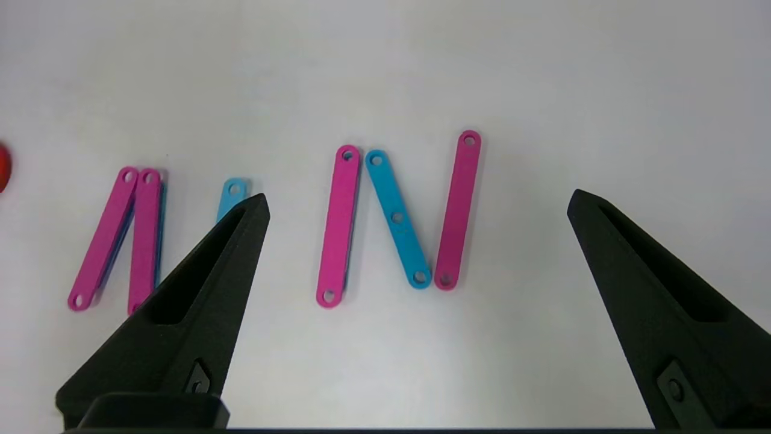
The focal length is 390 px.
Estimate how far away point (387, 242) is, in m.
0.310
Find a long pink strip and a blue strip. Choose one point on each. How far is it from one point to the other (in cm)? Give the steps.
Long pink strip: at (118, 202), depth: about 33.9 cm
Blue strip: at (378, 164), depth: about 32.3 cm
Difference in the image plane: about 22.8 cm
Depth difference = 33.9 - 32.3 = 1.6 cm
Distance = sqrt(difference in the image plane^2 + depth difference^2) = sqrt(22.8^2 + 1.6^2) = 22.9 cm
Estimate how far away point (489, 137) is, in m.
0.316
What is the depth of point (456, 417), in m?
0.279
